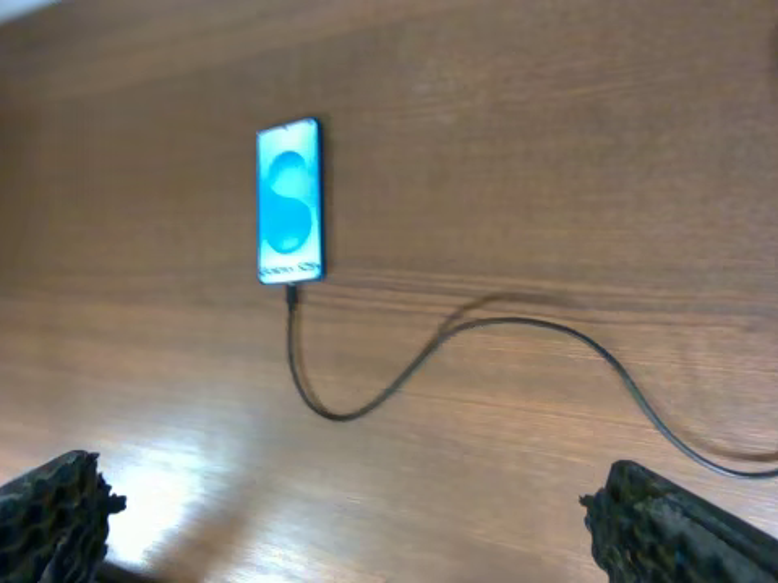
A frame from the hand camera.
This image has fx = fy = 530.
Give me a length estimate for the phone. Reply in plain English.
It's 0.159 m long.
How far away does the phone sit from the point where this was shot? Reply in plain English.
It's 0.518 m away.
